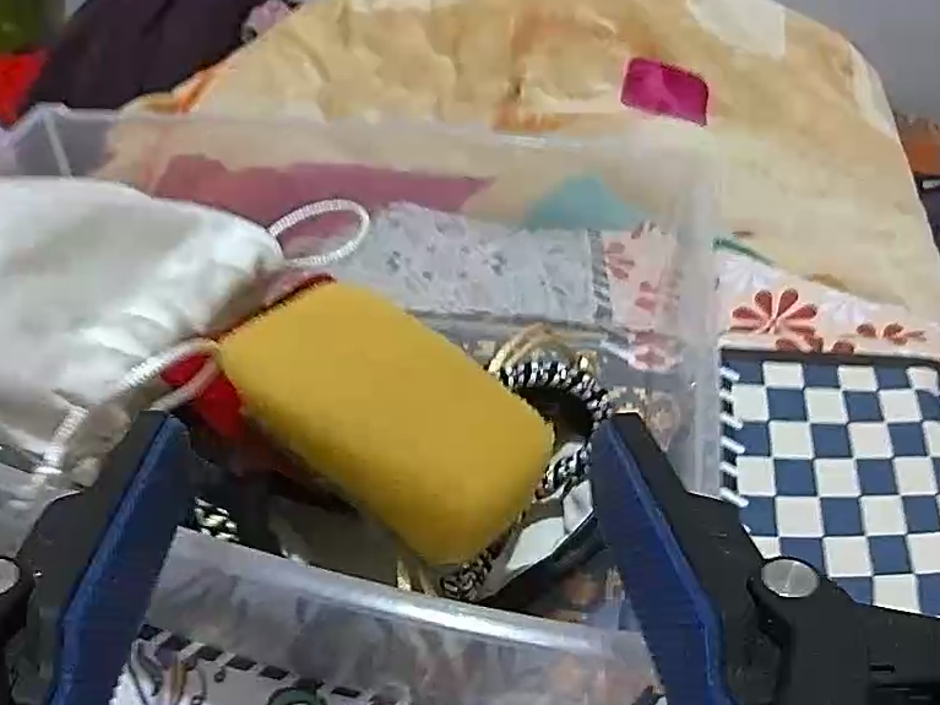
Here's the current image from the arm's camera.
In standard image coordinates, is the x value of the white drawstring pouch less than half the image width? Yes.
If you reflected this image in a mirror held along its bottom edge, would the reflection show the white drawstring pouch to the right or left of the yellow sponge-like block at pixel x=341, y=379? Left.
